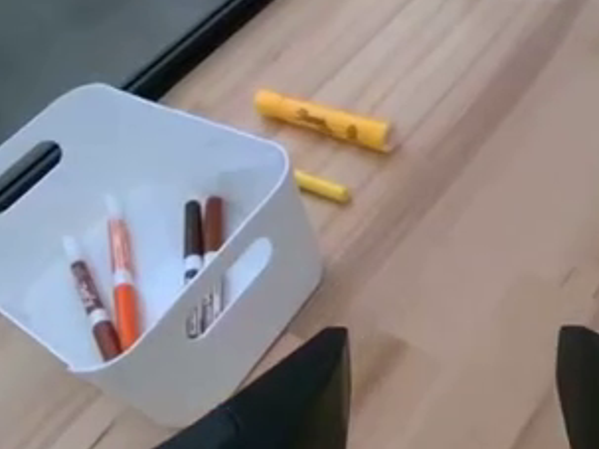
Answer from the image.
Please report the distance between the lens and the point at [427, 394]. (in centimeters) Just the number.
29.7
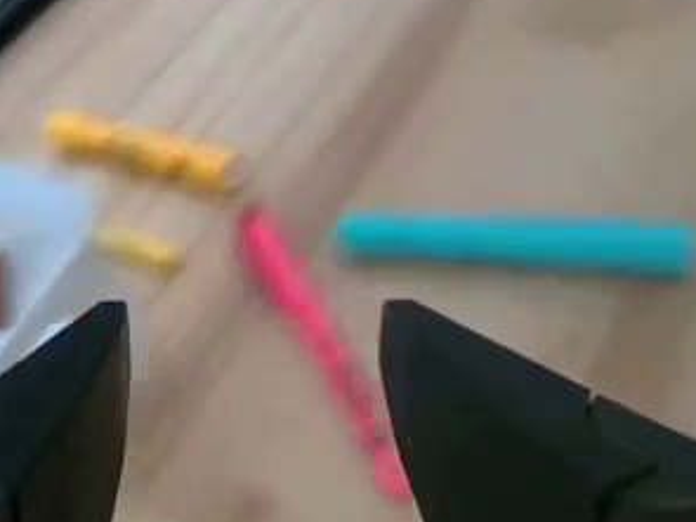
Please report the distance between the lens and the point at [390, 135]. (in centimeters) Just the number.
35.1
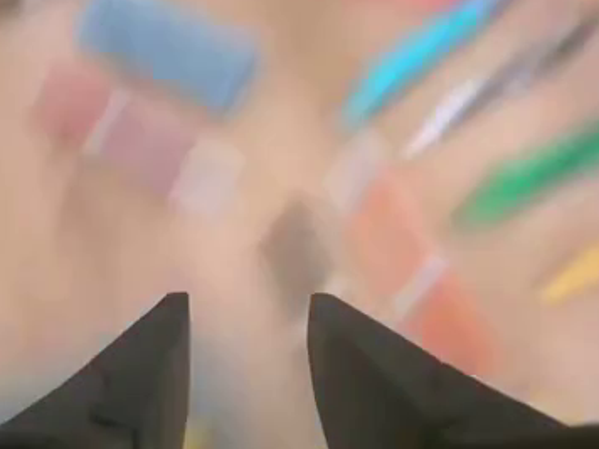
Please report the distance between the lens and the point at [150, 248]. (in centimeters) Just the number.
29.5
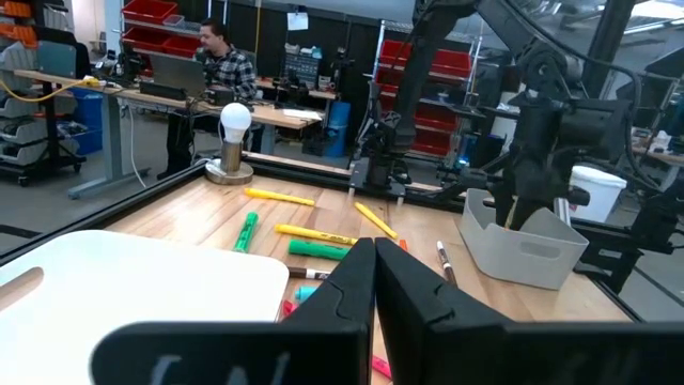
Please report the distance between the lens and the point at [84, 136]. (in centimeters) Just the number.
293.1
